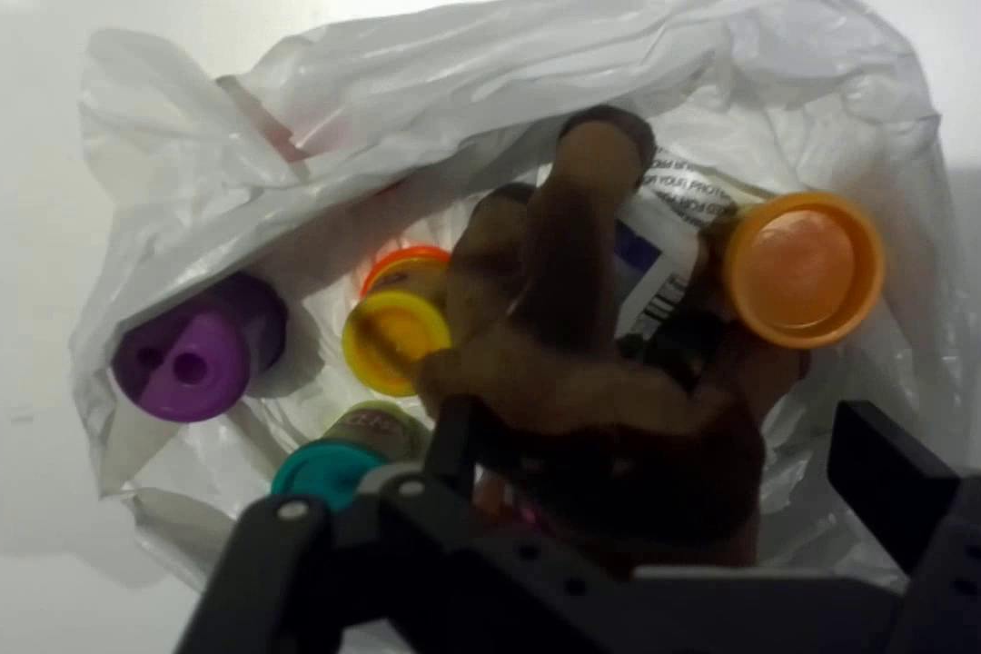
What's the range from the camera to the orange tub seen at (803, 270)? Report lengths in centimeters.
~21.5 centimeters

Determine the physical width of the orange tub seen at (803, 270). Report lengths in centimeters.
~5.1 centimeters

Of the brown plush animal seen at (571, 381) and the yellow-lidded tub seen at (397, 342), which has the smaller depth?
The brown plush animal

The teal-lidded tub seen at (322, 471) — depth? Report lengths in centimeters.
~24.0 centimeters

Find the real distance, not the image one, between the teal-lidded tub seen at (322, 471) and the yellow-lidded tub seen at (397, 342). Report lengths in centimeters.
~5.8 centimeters

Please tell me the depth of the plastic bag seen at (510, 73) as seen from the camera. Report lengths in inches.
~7.7 inches

